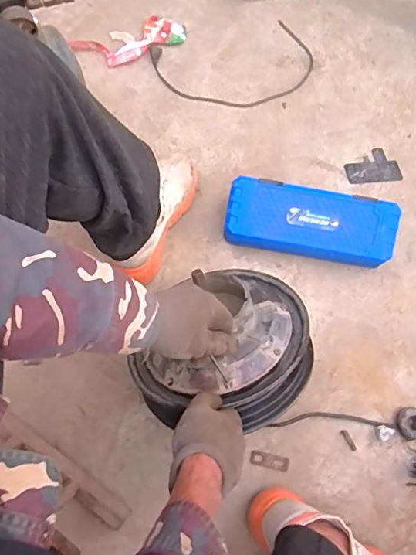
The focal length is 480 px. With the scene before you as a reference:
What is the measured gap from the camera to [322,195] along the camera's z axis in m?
0.841

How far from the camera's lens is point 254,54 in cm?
109.4

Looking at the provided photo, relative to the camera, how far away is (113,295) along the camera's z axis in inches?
17.54

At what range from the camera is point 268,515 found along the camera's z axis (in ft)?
2.246

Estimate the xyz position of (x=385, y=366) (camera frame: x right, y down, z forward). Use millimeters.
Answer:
(308, 153, 822)

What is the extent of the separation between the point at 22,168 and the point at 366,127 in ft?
2.711

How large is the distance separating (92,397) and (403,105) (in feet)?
2.945

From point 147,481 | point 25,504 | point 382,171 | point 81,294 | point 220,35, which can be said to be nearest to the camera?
point 25,504

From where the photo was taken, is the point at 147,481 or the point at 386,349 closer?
the point at 147,481

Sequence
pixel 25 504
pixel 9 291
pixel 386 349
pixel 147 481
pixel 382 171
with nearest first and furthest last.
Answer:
1. pixel 25 504
2. pixel 9 291
3. pixel 147 481
4. pixel 386 349
5. pixel 382 171

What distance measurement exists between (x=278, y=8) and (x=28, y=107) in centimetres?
94.7

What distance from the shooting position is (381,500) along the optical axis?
753 millimetres

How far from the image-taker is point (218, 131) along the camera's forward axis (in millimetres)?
1004

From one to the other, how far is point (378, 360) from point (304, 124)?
524 millimetres

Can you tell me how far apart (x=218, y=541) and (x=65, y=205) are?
395 millimetres

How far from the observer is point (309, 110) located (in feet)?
3.421

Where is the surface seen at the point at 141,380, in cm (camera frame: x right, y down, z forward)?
(-9.2, 14.3, 66.8)

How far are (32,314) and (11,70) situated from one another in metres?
0.202

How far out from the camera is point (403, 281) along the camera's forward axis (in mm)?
891

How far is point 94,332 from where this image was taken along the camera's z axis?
0.444 m

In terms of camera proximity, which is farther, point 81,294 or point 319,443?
point 319,443

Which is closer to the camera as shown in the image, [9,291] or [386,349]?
[9,291]

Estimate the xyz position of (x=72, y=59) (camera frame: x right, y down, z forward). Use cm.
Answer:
(-23.9, -38.6, 85.2)
